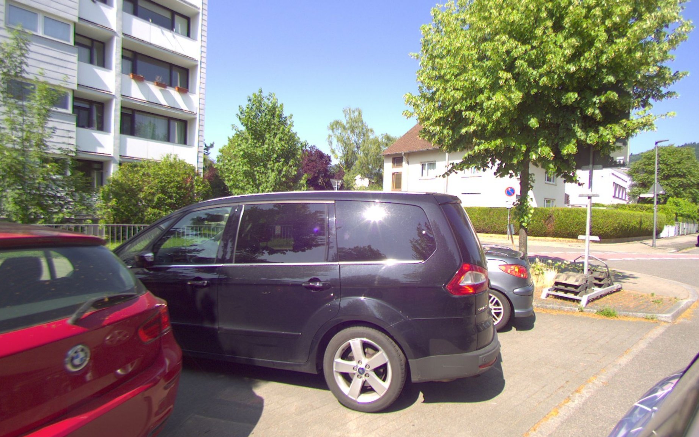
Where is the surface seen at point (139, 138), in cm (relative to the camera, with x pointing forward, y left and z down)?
(1752, 983, -361)

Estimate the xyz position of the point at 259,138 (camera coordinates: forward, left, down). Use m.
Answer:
(16.84, 4.05, -3.47)

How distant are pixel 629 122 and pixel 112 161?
18411 mm

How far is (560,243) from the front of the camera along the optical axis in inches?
809

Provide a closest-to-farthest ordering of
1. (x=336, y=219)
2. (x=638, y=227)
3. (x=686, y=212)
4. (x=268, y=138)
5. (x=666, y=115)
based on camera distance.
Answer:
(x=336, y=219) → (x=666, y=115) → (x=268, y=138) → (x=638, y=227) → (x=686, y=212)

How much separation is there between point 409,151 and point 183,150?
2100 cm

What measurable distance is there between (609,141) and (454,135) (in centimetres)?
278

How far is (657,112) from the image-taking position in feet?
21.7

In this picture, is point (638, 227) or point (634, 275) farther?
point (638, 227)

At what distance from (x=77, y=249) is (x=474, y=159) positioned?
7.74 m

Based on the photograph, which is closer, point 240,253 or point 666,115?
point 240,253

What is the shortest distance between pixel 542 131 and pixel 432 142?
2.27 meters

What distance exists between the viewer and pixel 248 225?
3341 mm

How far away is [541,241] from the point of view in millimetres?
21233

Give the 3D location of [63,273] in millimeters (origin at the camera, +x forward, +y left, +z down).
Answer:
(2020, 1553, 289)

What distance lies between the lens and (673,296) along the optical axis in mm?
7106

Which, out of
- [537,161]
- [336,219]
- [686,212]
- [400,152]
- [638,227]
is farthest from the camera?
[686,212]

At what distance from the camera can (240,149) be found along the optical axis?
1591 cm

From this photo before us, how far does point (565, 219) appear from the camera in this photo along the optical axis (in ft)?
69.1

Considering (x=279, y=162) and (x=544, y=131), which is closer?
(x=544, y=131)

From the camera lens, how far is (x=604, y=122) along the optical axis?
697 cm

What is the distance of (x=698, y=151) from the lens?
4959 centimetres

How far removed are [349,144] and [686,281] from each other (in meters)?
46.1
